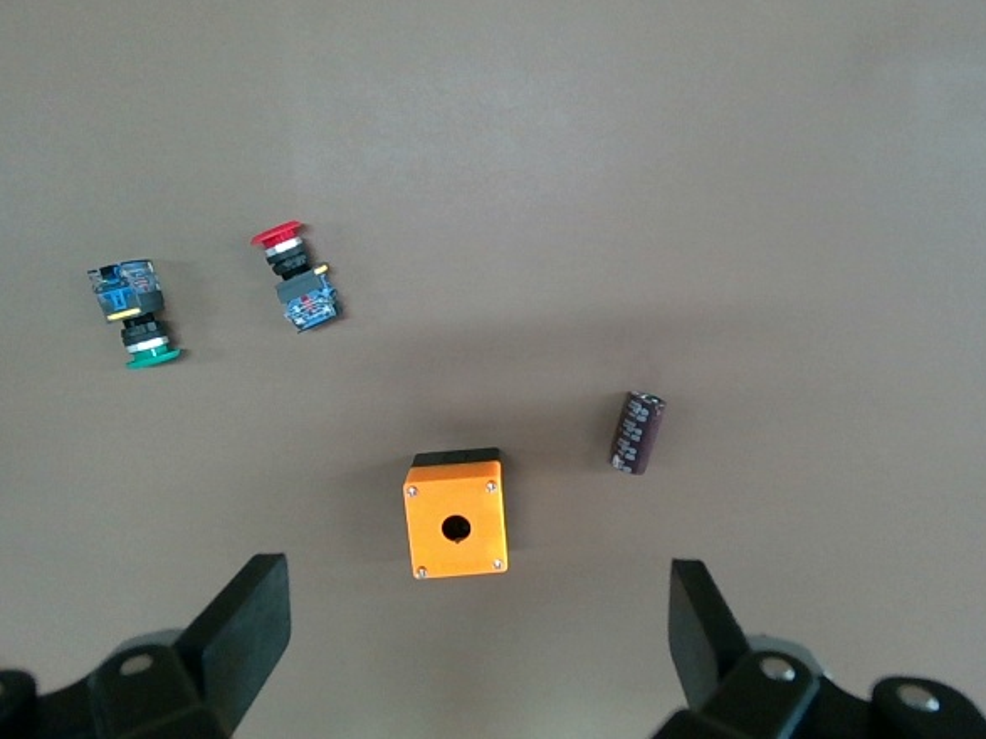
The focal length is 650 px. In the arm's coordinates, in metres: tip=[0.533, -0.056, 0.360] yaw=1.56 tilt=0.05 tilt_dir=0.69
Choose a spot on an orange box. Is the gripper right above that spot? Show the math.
Orange box: pixel (454, 508)
Going straight down, the gripper lands at: (495, 342)
Gap right in the picture ≈ -0.033 m
Gap up in the picture ≈ -0.116 m
Picture right, in the arm's axes = (cos(yaw), sin(yaw)) = (cos(1.56), sin(1.56)) = (0.011, 1.000)
Picture up, in the arm's axes = (-sin(yaw), cos(yaw)) = (-1.000, 0.011)
Move = gap right * picture right + gap up * picture up = -0.033 * (0.011, 1.000) + (-0.116) * (-1.000, 0.011) = (0.116, -0.034) m
New position = tip + move = (0.533, -0.056) + (0.116, -0.034) = (0.649, -0.090) m
Distance to move = sqrt(0.116^2 + (-0.034)^2) = 0.121 m
Lined up (within 0.02 m)? 0.121 >= 0.02, so no
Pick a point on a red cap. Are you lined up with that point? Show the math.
Red cap: pixel (279, 234)
Going straight down, the gripper lands at: (495, 342)
Gap right in the picture ≈ -0.155 m
Gap up in the picture ≈ 0.089 m
Picture right, in the arm's axes = (cos(yaw), sin(yaw)) = (cos(1.56), sin(1.56)) = (0.011, 1.000)
Picture up, in the arm's axes = (-sin(yaw), cos(yaw)) = (-1.000, 0.011)
Move = gap right * picture right + gap up * picture up = -0.155 * (0.011, 1.000) + 0.089 * (-1.000, 0.011) = (-0.091, -0.154) m
New position = tip + move = (0.533, -0.056) + (-0.091, -0.154) = (0.442, -0.210) m
Distance to move = sqrt((-0.091)^2 + (-0.154)^2) = 0.179 m
Lined up (within 0.02 m)? 0.179 >= 0.02, so no
